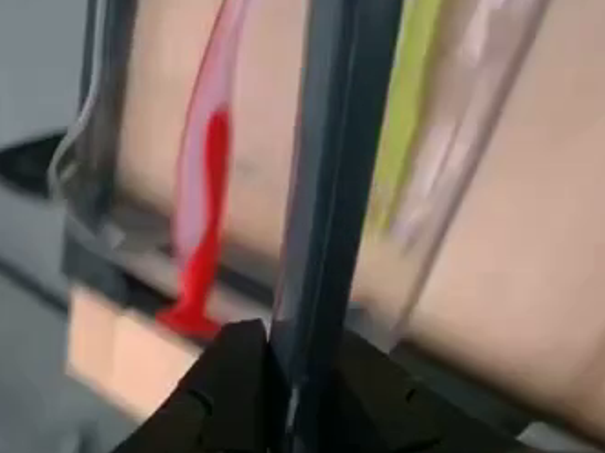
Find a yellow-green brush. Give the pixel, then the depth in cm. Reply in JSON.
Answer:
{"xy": [423, 57], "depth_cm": 27.5}

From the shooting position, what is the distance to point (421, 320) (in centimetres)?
32.7

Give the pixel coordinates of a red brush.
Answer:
(212, 205)

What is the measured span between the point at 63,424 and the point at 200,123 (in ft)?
6.791

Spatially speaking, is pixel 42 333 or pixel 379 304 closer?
pixel 379 304

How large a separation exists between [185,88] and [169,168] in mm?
52

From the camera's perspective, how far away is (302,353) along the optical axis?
0.250 ft

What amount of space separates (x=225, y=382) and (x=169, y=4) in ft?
0.937

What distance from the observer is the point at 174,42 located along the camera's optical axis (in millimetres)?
322

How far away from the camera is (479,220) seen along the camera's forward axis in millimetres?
294

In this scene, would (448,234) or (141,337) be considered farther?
(141,337)

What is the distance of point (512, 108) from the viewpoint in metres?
0.270

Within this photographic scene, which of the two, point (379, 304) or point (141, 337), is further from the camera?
point (141, 337)

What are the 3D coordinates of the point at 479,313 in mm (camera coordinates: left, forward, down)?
(-87, 312, 44)

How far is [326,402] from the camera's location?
80mm

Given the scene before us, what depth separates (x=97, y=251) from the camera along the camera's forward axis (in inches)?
14.82

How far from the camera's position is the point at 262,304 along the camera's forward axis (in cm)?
33.2

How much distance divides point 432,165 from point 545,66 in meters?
0.063

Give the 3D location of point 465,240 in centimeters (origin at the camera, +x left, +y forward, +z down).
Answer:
(-7.7, 30.1, 0.7)
